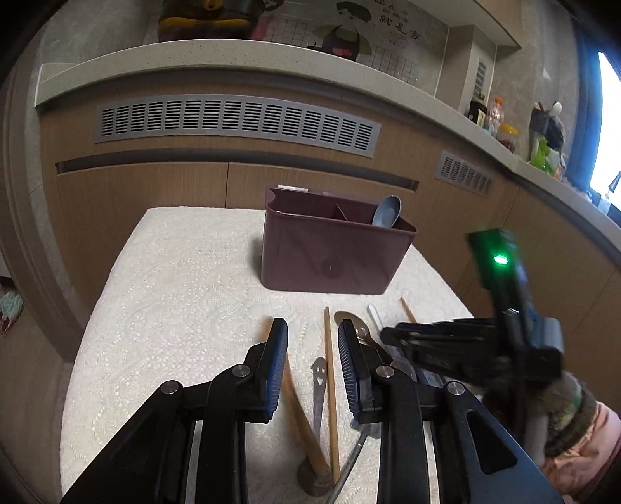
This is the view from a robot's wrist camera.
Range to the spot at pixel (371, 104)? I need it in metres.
Maybe 0.393 metres.
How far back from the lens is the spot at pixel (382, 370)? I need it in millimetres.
Somewhere near 78 millimetres.
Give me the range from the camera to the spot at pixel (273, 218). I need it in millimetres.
Depth: 237 millimetres.
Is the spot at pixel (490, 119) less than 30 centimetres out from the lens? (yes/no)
no
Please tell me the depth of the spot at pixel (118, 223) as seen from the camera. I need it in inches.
The camera is 15.6 inches from the spot at pixel (118, 223).
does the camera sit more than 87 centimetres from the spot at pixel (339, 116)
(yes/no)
no
